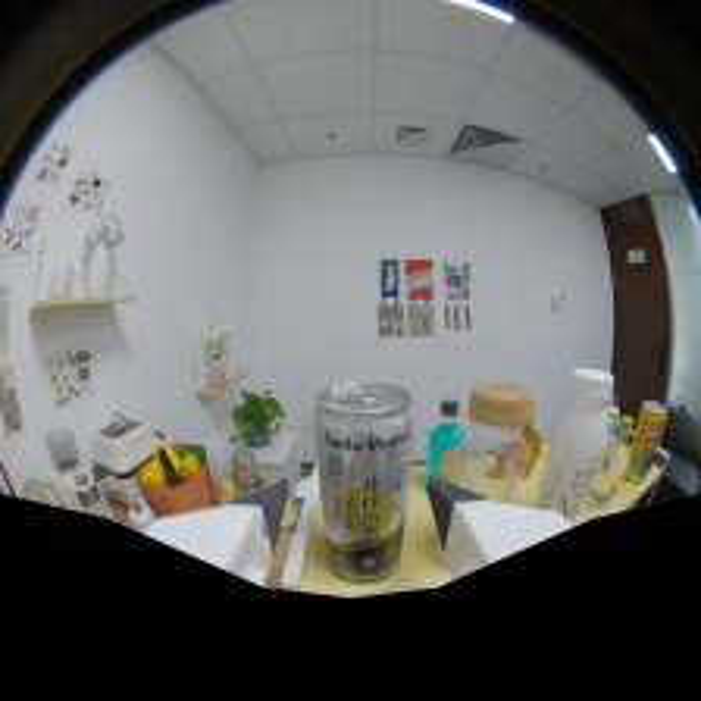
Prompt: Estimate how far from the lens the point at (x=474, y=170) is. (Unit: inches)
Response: 68.0 inches

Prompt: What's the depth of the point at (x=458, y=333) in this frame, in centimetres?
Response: 191.6 centimetres

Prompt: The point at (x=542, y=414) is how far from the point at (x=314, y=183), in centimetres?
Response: 276.3 centimetres

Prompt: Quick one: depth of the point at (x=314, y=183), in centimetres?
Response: 180.6 centimetres

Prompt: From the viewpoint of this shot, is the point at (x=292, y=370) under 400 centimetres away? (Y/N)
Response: Y

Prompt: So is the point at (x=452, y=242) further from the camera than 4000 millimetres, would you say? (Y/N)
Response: N

